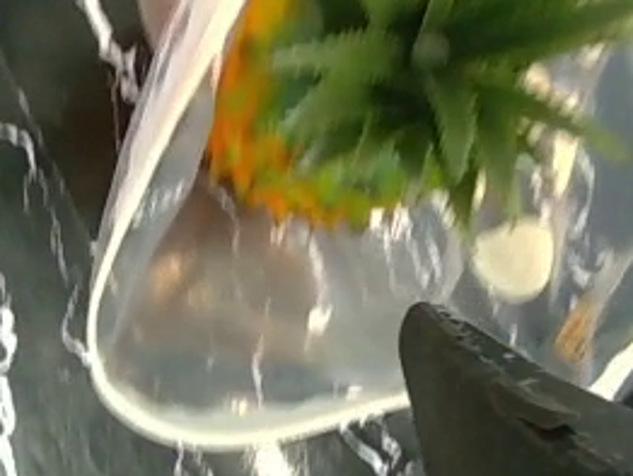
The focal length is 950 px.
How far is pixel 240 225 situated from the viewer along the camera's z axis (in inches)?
14.64

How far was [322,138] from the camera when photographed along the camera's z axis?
25.7cm

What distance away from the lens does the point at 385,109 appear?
0.25 meters

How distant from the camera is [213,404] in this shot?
35.5cm

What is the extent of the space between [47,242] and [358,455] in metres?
0.16

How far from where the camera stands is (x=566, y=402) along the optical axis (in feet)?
0.35

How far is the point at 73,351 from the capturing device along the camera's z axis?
32.5cm

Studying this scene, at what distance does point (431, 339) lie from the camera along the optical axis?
13.9 centimetres

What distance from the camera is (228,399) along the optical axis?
0.36m

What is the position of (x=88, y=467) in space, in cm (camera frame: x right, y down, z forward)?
(-8.0, 8.0, 32.5)

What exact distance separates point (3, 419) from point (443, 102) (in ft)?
0.59

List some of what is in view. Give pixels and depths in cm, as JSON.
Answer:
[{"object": "pineapple", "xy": [419, 71], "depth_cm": 23.9}]

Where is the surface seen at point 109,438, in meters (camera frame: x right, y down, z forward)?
(-0.074, 0.071, 0.331)

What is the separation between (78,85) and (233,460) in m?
0.15
